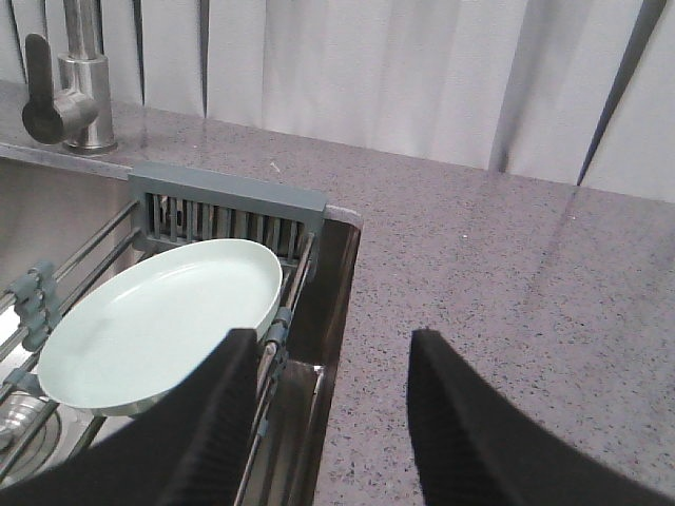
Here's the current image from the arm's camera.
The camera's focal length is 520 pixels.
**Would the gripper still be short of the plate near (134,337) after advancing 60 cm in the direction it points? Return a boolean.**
false

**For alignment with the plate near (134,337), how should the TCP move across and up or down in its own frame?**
left by 15.5 cm, down by 15.0 cm

